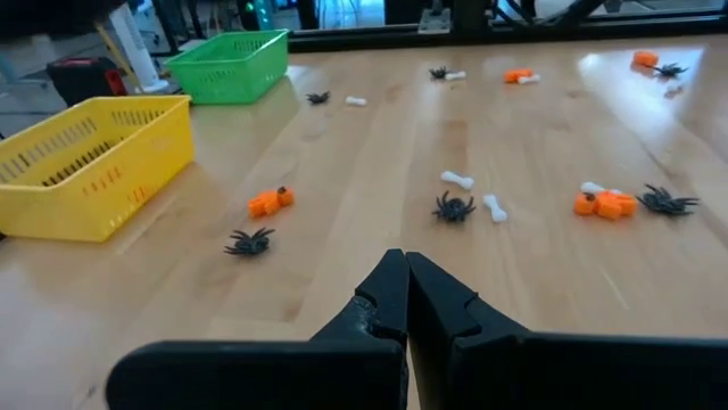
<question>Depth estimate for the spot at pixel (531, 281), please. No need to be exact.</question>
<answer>194 mm</answer>
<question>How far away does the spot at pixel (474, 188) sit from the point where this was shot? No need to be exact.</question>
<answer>271 mm</answer>
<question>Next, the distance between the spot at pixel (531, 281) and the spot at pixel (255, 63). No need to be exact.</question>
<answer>395 mm</answer>
